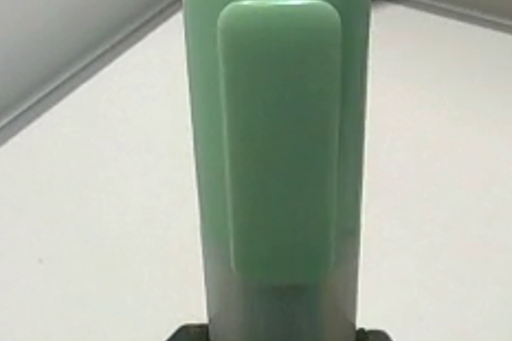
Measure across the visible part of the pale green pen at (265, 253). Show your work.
Real size ≈ 2.2 cm
Endpoints: (203, 253), (357, 253)
Size in pixels = 357 − 203 = 154 px
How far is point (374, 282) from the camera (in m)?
0.593
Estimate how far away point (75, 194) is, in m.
0.677
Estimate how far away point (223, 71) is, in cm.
10.4
